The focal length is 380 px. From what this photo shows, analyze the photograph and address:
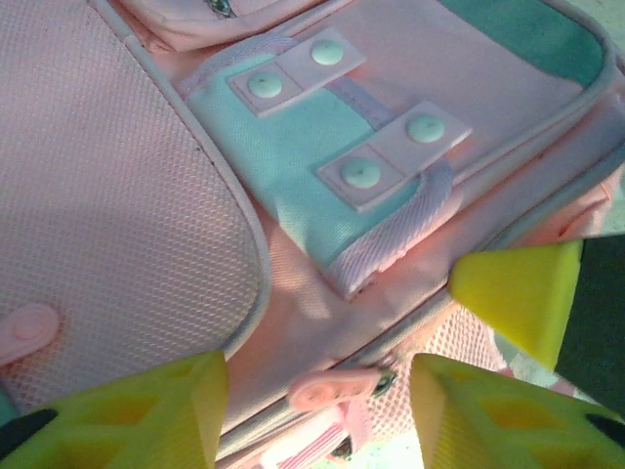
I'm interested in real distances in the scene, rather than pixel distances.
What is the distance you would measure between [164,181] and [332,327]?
0.080 metres

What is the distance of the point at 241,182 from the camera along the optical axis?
0.490ft

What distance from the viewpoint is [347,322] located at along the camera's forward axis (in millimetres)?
126

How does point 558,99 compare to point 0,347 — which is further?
point 558,99

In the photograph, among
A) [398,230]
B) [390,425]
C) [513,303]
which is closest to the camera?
[513,303]

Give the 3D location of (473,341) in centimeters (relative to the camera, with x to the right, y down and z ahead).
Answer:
(7.0, 4.7, 16.5)

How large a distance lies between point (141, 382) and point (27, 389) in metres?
0.069

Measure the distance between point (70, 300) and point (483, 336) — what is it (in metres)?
0.165

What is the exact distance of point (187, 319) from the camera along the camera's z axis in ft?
0.404

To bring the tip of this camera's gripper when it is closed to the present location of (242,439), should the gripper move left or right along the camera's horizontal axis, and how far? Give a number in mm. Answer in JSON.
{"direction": "left", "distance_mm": 23}

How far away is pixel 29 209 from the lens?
5.23 inches

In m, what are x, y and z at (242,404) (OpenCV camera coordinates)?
(-0.022, 0.053, 0.118)

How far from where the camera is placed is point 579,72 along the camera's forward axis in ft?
0.556

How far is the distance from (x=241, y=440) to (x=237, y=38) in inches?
6.71

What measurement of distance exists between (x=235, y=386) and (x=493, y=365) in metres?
0.126

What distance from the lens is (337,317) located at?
127 millimetres

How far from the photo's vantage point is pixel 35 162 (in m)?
0.139

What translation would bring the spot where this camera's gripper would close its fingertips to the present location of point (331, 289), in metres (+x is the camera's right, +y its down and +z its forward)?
(0.005, -0.015, 0.038)

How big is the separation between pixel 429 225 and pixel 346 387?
2.37 inches

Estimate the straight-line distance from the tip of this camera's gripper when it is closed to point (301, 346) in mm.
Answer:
32

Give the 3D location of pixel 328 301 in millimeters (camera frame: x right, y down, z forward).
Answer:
(6, 23, 130)

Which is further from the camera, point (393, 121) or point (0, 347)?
point (393, 121)

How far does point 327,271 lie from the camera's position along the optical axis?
0.130 meters

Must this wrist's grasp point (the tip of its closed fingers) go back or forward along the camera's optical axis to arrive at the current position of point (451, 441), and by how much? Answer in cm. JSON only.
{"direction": "back", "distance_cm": 2.6}

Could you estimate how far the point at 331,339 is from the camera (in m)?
0.124

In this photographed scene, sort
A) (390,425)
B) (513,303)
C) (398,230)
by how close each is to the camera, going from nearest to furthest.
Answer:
1. (513,303)
2. (398,230)
3. (390,425)

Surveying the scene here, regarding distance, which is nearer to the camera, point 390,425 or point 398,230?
point 398,230
